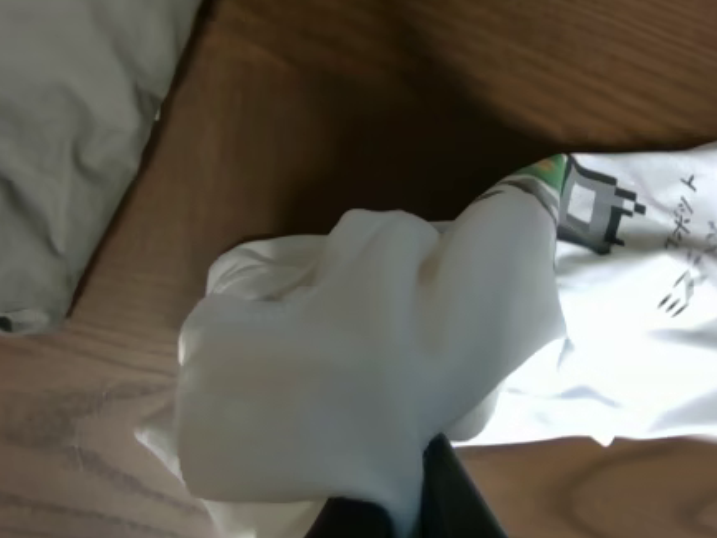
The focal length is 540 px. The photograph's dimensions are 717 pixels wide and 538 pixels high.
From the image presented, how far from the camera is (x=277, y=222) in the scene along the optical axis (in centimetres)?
30.6

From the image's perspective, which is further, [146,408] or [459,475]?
[146,408]

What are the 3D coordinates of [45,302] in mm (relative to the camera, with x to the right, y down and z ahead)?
(-146, 16, 265)

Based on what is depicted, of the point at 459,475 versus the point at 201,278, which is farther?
the point at 201,278

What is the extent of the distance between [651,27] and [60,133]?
0.35 meters

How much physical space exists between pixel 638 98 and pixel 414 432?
0.33 m

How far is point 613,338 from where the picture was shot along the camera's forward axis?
0.28m

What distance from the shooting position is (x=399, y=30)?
0.32 metres

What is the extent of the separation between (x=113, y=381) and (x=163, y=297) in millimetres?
51

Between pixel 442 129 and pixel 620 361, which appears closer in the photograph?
pixel 620 361

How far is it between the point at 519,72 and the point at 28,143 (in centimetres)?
26.4

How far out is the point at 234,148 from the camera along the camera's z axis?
0.997ft

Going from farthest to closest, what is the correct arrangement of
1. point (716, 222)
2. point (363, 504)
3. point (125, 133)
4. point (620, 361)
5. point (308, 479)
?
point (716, 222)
point (620, 361)
point (125, 133)
point (308, 479)
point (363, 504)

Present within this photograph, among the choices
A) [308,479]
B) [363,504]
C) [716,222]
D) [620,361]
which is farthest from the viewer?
[716,222]

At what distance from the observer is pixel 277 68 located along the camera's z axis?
306mm

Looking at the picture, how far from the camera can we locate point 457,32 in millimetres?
319

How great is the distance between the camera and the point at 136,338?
0.980 feet

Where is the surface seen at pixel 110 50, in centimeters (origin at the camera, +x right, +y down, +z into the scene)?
(-11.1, -9.8, 25.0)

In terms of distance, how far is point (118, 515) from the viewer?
29.8 centimetres

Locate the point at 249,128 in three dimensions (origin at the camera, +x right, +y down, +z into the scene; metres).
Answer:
(-0.060, -0.078, 0.305)

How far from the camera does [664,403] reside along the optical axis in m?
0.30

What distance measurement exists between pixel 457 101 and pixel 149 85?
0.17 m

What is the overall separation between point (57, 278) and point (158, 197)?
0.07 m
